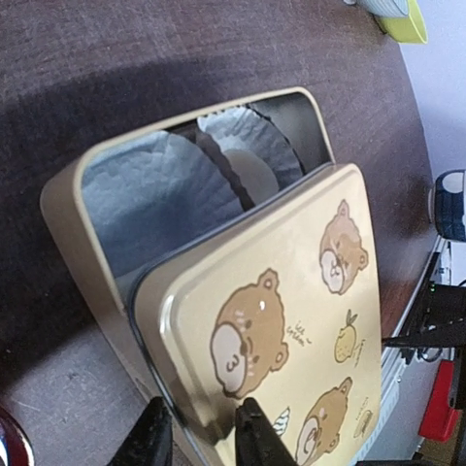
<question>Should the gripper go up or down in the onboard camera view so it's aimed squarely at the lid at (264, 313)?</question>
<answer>Up.</answer>
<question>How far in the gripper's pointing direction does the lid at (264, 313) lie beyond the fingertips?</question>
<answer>0.7 inches.</answer>
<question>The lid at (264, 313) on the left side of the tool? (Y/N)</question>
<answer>N.</answer>
